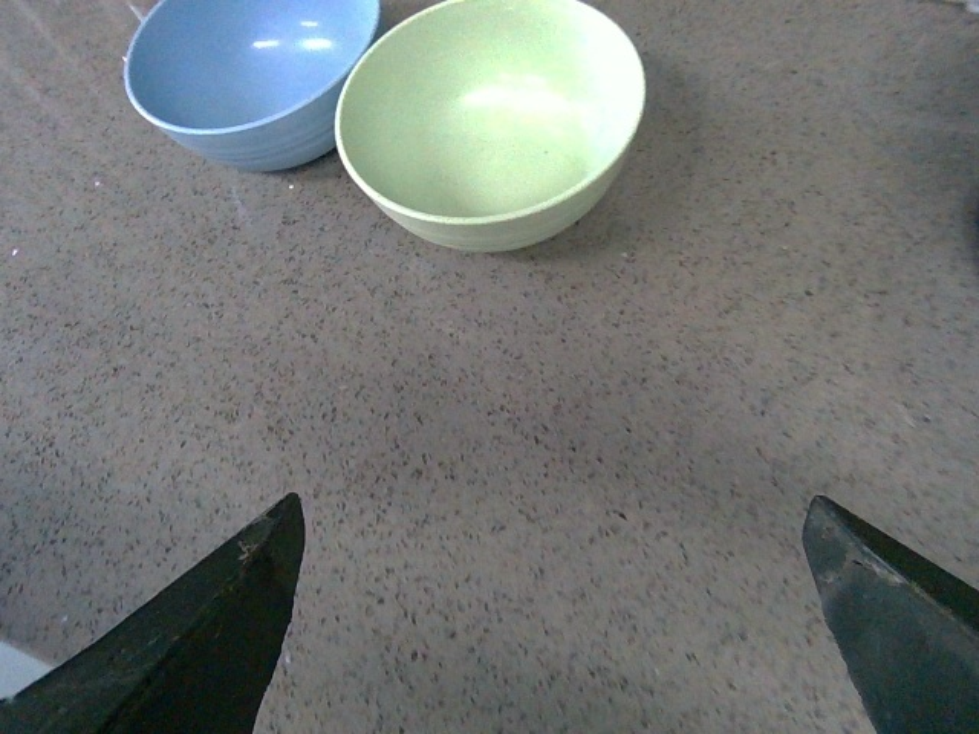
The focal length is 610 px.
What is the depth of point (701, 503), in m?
0.24
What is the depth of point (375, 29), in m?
0.29
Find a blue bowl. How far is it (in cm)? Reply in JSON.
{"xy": [239, 80], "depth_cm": 35.3}
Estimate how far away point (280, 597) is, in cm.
8.9
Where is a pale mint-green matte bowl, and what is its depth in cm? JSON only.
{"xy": [487, 118], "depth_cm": 32.0}
